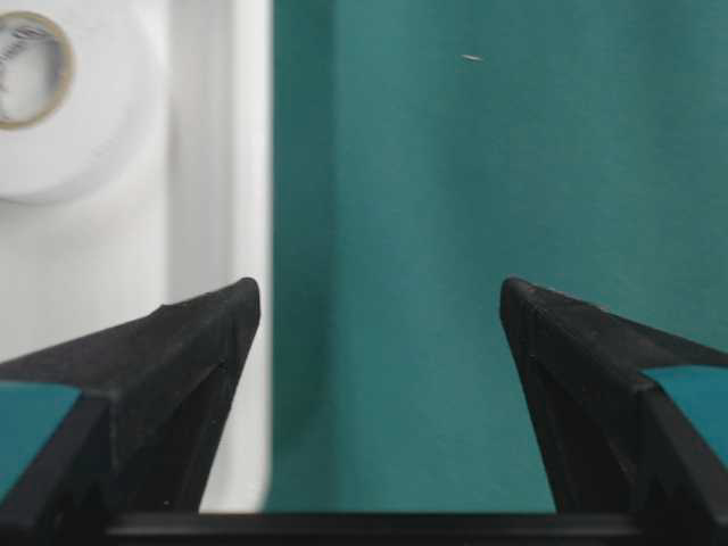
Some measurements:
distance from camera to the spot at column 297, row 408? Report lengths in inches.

8.8 inches

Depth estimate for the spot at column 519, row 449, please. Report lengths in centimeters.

21.7 centimeters

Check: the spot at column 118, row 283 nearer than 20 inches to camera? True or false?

true

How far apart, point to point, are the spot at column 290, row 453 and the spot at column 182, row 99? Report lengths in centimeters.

11.6 centimeters

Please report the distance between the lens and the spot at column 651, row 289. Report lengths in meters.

0.218 meters

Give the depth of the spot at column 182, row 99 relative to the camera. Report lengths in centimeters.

23.0 centimeters

